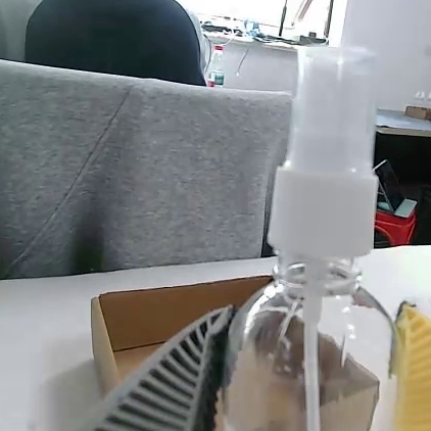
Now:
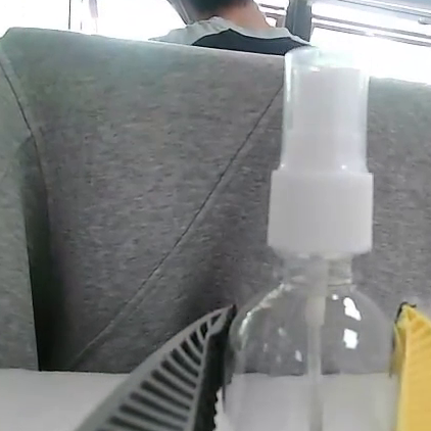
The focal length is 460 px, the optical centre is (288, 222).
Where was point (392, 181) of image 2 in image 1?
[199, 153]
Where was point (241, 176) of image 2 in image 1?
[104, 153]
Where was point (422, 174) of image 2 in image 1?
[217, 148]
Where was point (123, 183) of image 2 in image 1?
[23, 162]
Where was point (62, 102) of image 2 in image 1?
out of view
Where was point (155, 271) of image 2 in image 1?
[52, 215]
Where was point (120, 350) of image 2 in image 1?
[33, 265]
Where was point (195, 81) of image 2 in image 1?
[66, 97]
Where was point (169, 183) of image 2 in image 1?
[55, 160]
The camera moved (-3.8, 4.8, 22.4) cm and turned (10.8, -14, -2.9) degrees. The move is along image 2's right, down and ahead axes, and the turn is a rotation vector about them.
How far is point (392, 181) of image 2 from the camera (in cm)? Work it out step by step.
Same point in image 1: (199, 153)
Lens distortion: small
With the camera's turn undone = (199, 153) rotated by (-10.8, 14, 2.9) degrees = (314, 240)
Parallax in x = 314 - 392 = -78 px
Pixels from centre = 314 - 288 = 26 px
Depth = (focal length × move right - pixels from centre × move ahead) / parallax = (460 × (-3.8) - 26 × 22.4) / (-78) = (-1748 - 582.4) / (-78) = -2330.4 / (-78) = 29.9 cm
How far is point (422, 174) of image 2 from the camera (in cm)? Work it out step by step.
Same point in image 1: (217, 148)
Lens distortion: small
With the camera's turn undone = (217, 148) rotated by (-10.8, 14, 2.9) degrees = (332, 235)
Parallax in x = 332 - 422 = -90 px
Pixels from centre = 332 - 288 = 44 px
Depth = (focal length × move right - pixels from centre × move ahead) / parallax = (460 × (-3.8) - 44 × 22.4) / (-90) = (-1748 - 985.6) / (-90) = -2733.6 / (-90) = 30.4 cm
